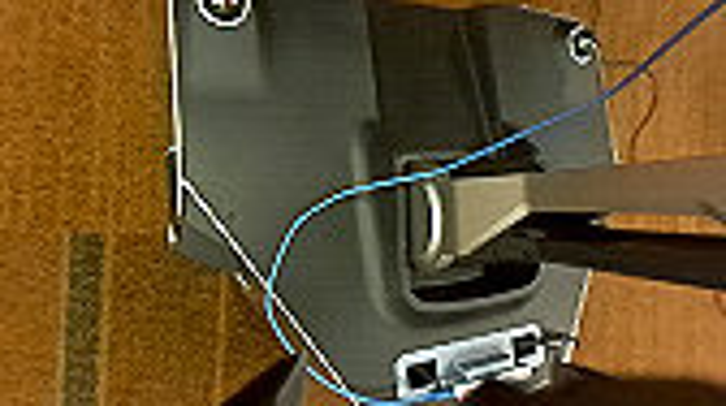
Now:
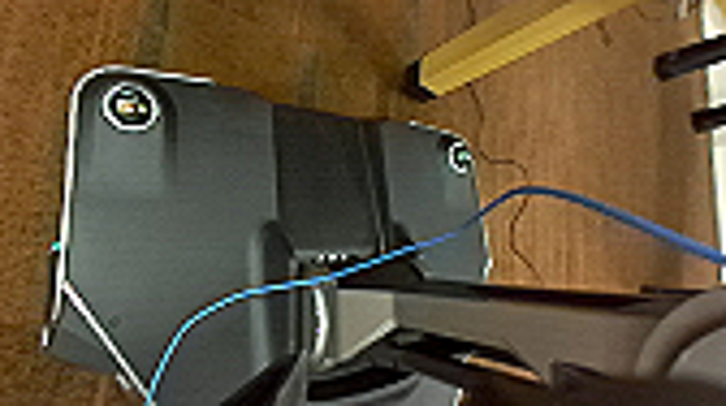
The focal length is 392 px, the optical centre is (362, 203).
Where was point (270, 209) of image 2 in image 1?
[369, 106]
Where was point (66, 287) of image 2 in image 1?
[186, 183]
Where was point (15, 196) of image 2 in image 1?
[131, 119]
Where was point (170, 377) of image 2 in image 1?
[287, 272]
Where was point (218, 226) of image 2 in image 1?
[318, 125]
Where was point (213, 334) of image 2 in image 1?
[323, 234]
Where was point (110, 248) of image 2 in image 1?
[219, 146]
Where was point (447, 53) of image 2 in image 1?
out of view
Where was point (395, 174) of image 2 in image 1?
[503, 68]
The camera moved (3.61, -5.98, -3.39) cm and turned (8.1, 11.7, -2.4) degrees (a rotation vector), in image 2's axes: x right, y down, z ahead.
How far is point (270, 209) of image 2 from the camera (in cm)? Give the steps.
Match in image 1: (369, 106)
Lens distortion: small
With the camera's turn undone = (369, 106) rotated by (-8.1, -11.7, 2.4) degrees = (292, 161)
Shift in y = 161 - 209 = -48 px
Pixels from centre = 161 - 203 = -42 px
Depth = (focal length × move down - pixels from centre × move ahead) / shift = (392 × (-5.98) - (-42) × (-3.39)) / (-48) = (-2344.16 - 142.38) / (-48) = -2486.54 / (-48) = 51.8 cm
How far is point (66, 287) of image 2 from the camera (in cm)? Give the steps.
Match in image 1: (186, 183)
Lens distortion: small
With the camera's turn undone = (186, 183) rotated by (-8.1, -11.7, 2.4) degrees = (78, 230)
Shift in y = 230 - 287 = -57 px
Pixels from centre = 230 - 203 = 27 px
Depth = (focal length × move down - pixels from centre × move ahead) / shift = (392 × (-5.98) - 27 × (-3.39)) / (-57) = (-2344.16 - (-91.53)) / (-57) = -2252.63 / (-57) = 39.5 cm
